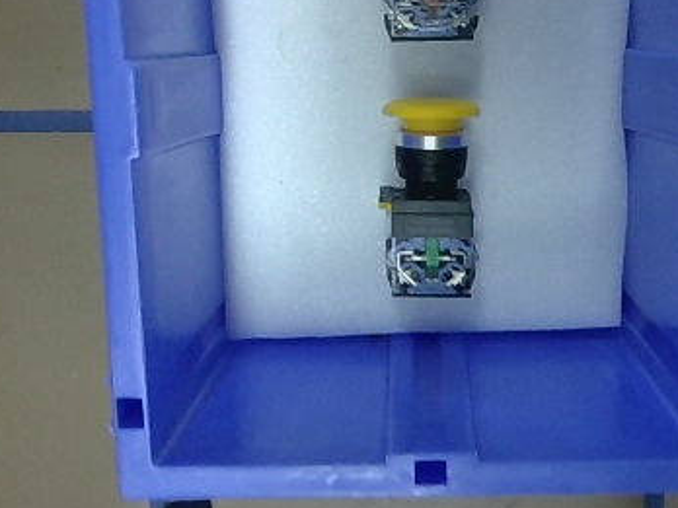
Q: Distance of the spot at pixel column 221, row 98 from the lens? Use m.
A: 0.380m
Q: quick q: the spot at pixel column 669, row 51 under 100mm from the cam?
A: no
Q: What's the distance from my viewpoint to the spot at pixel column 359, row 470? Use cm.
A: 29.8cm
